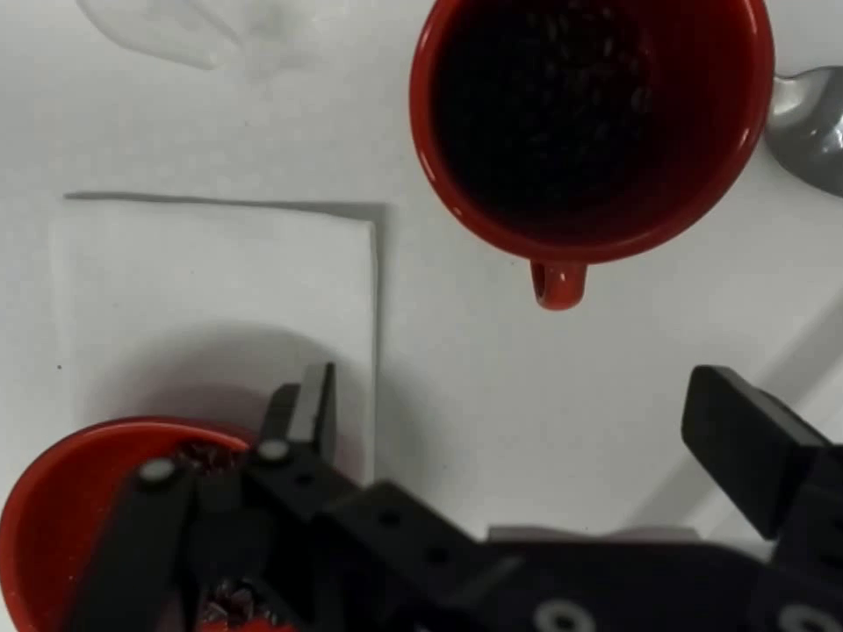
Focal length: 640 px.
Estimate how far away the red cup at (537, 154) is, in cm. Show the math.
True size: about 8.8 cm
Opposite edges: (417, 154), (751, 154)
Apparent size = 751 - 417 = 334 px
Distance = focal length * true size / apparent size = 640 * 8.8 / 334 = 16.9 cm
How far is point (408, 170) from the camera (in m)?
0.260
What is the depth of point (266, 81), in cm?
25.6
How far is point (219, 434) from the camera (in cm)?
23.8
